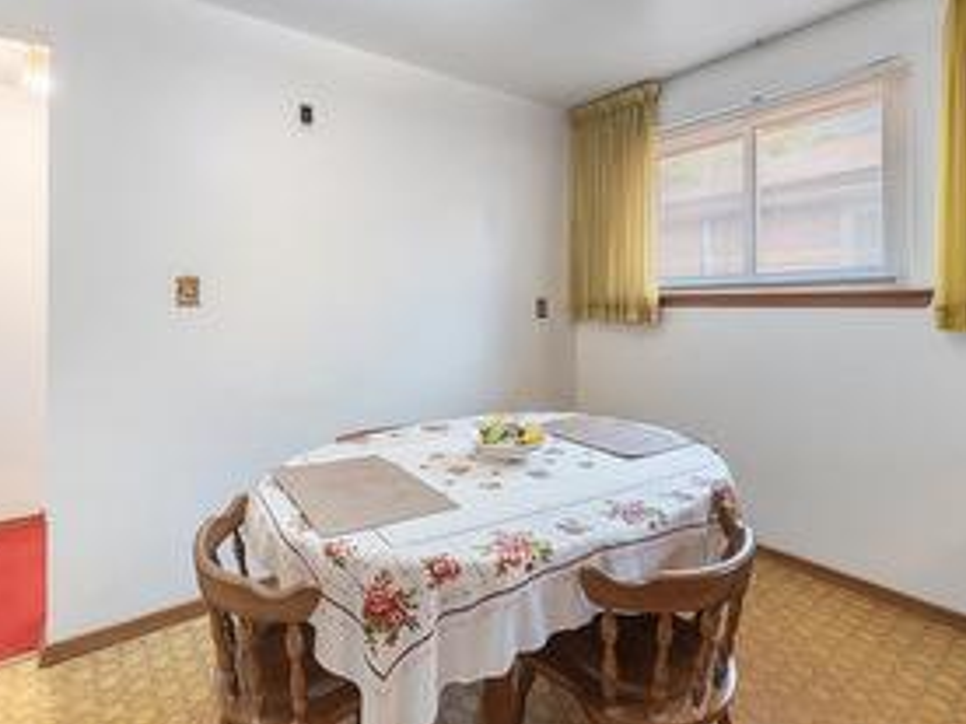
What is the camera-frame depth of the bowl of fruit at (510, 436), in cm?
177.8
